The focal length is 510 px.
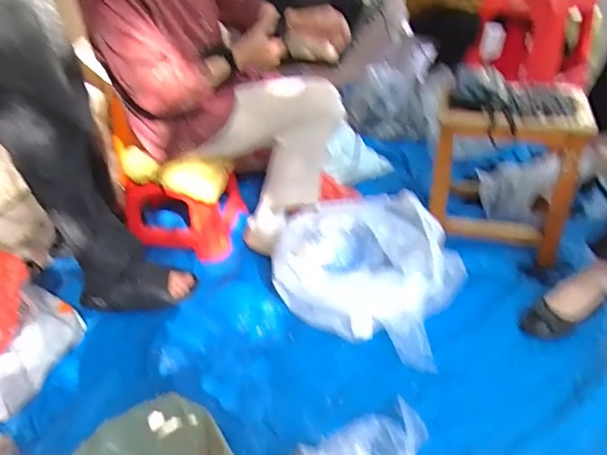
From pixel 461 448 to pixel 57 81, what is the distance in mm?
1034

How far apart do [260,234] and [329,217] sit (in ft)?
0.638

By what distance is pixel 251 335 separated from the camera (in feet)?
3.810

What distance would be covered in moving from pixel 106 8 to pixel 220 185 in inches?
18.56

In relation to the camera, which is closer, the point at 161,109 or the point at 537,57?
the point at 161,109

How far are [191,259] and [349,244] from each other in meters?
0.419

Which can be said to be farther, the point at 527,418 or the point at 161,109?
the point at 161,109

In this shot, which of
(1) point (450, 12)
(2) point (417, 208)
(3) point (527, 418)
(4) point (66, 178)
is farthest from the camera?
(1) point (450, 12)

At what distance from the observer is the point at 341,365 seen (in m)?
1.093

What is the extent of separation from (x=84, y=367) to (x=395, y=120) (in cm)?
130.9

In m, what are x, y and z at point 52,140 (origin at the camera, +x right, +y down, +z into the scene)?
(-0.515, -0.179, 1.023)

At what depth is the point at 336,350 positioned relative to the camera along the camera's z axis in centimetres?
111.8

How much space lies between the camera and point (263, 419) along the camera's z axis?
989mm

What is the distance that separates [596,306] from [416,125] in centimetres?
92.0

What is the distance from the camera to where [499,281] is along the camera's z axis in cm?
125.2

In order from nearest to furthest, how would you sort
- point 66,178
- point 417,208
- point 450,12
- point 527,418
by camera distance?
point 527,418 → point 66,178 → point 417,208 → point 450,12

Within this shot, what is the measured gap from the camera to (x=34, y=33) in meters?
0.932

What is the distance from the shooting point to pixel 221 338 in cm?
115.4

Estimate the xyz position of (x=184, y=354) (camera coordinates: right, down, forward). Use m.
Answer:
(-0.265, 0.283, 1.119)

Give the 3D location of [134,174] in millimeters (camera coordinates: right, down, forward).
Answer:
(-422, -131, 1251)

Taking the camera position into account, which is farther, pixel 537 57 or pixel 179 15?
pixel 537 57

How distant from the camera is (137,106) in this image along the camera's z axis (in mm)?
1112

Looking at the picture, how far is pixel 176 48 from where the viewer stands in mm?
1109
